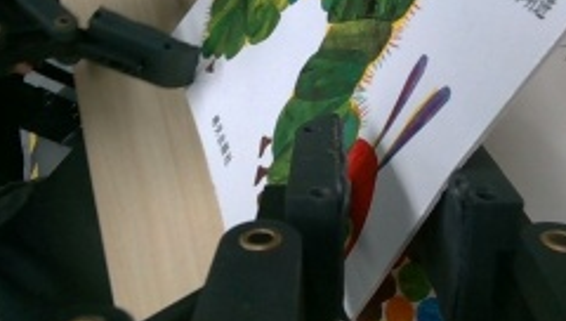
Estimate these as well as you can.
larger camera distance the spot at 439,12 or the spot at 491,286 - the spot at 439,12
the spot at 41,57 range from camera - 19.0 centimetres
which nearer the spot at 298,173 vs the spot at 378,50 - the spot at 298,173
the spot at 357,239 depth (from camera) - 9.8 centimetres
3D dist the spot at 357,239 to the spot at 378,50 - 4.6 centimetres
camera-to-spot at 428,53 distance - 9.7 centimetres
